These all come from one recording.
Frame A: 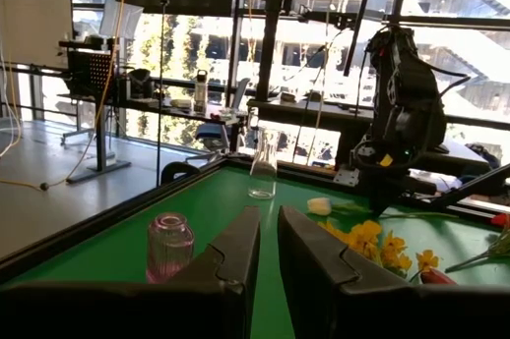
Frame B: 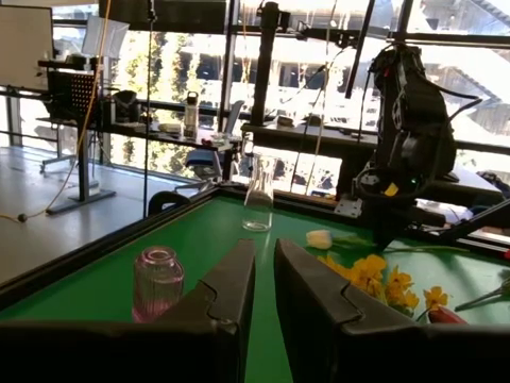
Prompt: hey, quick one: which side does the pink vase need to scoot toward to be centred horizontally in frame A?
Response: right

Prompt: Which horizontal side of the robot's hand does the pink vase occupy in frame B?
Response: left

